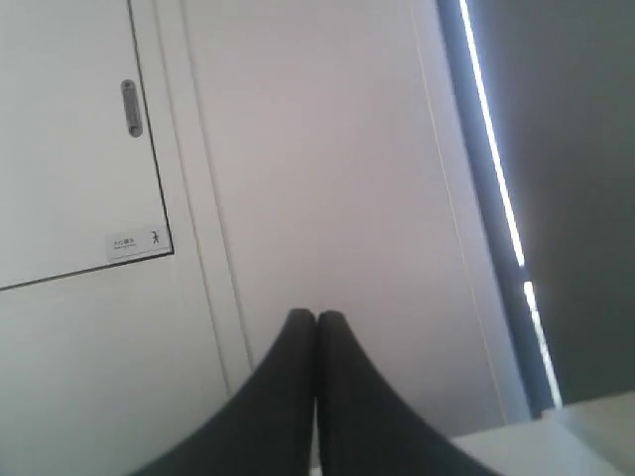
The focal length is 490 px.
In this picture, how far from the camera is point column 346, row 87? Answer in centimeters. 103.1 centimeters from the camera.
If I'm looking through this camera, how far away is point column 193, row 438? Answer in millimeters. 66 millimeters or so.
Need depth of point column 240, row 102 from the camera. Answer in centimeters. Maybe 103.6 centimeters.
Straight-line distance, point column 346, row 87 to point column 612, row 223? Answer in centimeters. The distance is about 55.2 centimeters.
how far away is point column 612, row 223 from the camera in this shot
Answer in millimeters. The depth is 782 millimeters.
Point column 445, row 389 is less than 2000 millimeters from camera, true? Yes
